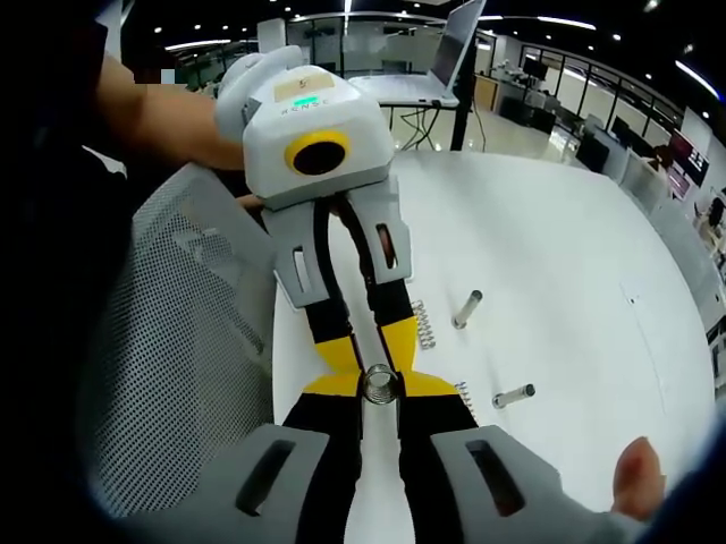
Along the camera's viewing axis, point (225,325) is 21.5 centimeters out.
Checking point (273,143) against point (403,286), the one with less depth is point (273,143).
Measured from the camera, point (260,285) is 29.4 centimeters away.
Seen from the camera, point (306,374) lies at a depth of 21.5 centimeters.
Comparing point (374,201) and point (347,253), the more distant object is point (347,253).
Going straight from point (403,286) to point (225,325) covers 19.7 centimeters.
